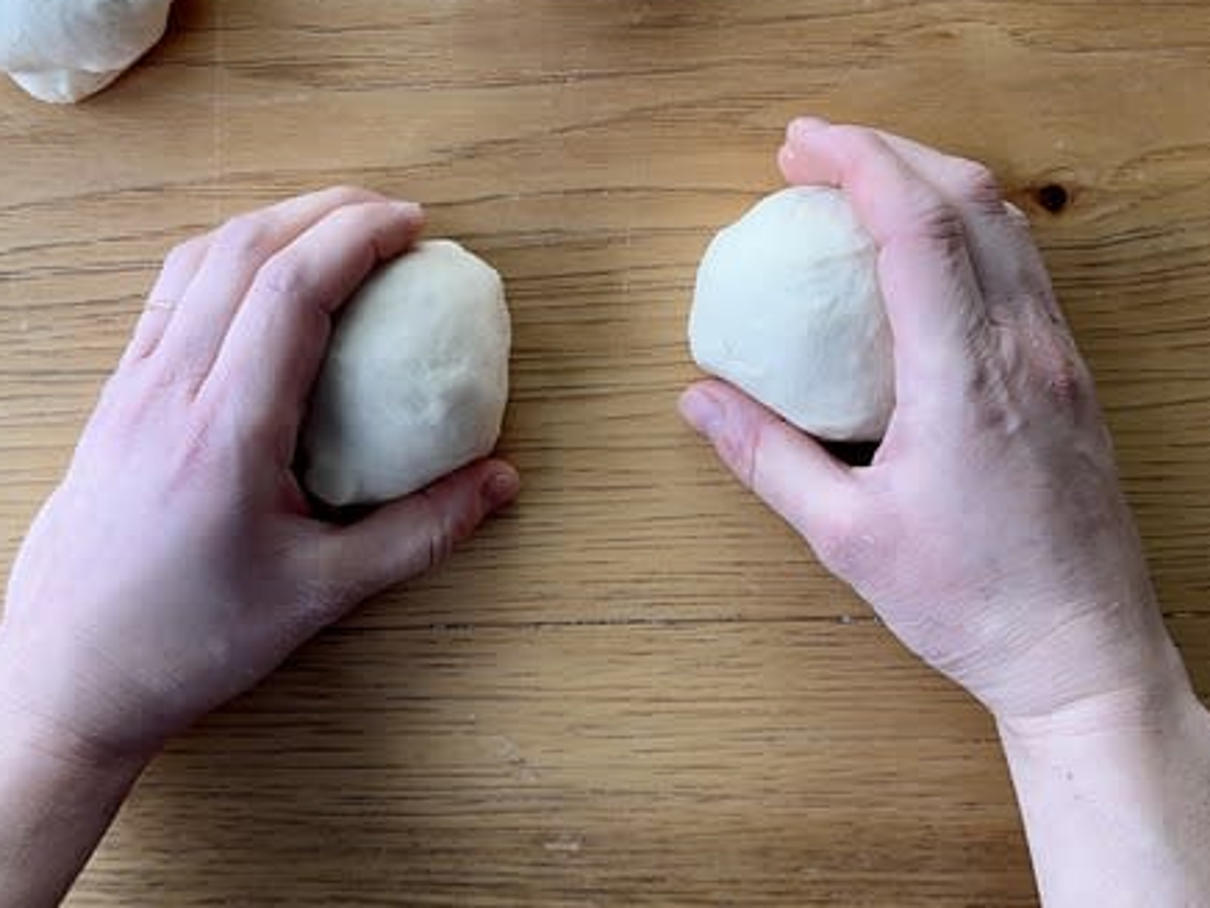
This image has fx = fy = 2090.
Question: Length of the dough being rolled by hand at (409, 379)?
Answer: It's about 73 mm long.

